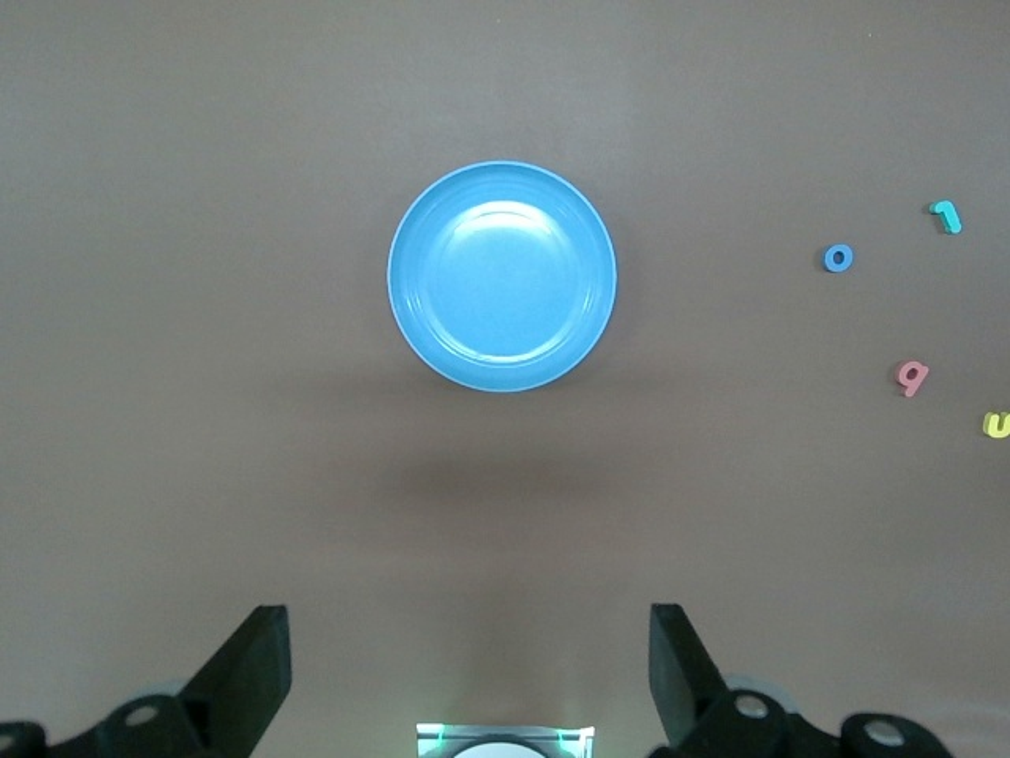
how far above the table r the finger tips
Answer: 41.3 centimeters
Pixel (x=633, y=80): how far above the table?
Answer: 0.0 centimeters
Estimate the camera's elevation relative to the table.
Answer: 55.8 centimeters
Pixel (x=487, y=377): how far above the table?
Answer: 1.7 centimeters
